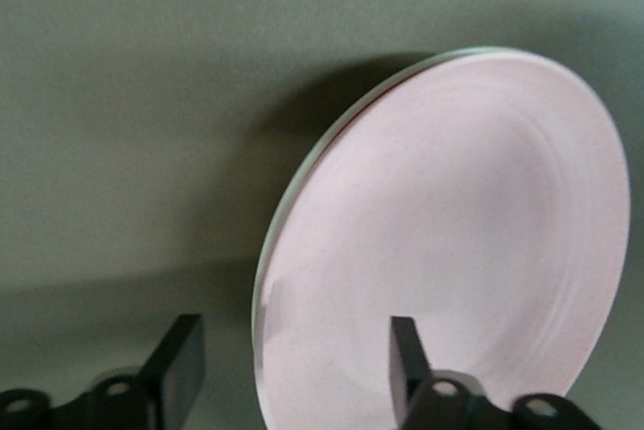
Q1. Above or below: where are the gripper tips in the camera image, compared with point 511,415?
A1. above

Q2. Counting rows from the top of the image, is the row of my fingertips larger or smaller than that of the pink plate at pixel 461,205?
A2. larger

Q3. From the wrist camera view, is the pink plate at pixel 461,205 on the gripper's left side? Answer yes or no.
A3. no

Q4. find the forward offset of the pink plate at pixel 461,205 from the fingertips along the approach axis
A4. 2.4 inches

